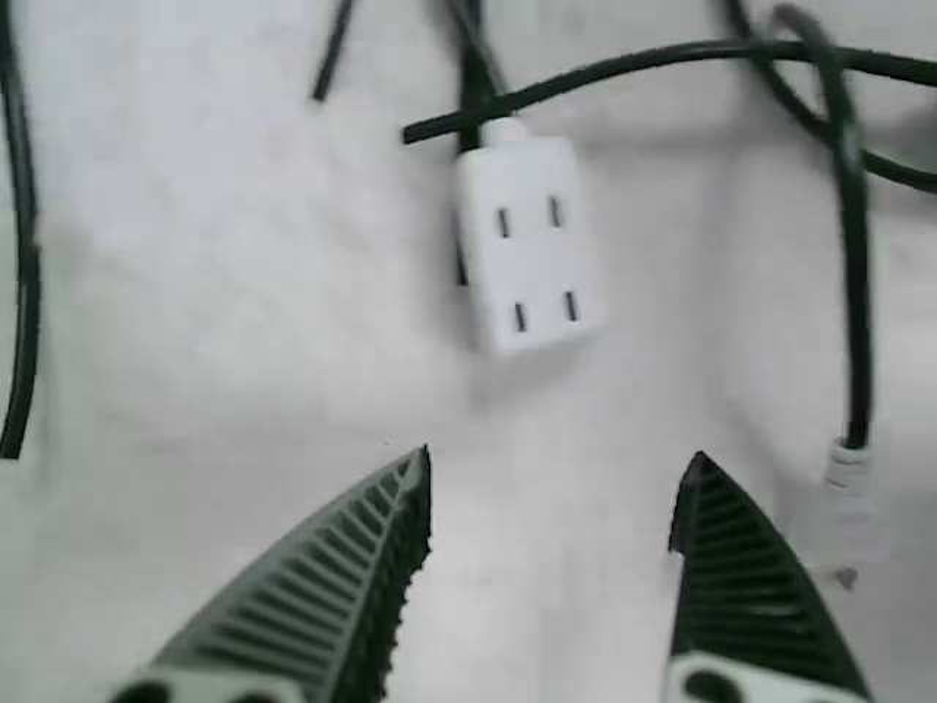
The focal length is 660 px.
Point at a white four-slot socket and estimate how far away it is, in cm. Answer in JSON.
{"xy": [529, 265], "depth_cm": 16.7}
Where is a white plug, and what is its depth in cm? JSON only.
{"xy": [846, 495], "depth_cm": 17.9}
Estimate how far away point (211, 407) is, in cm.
19.3
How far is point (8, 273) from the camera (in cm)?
19.4
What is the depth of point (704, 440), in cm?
18.0
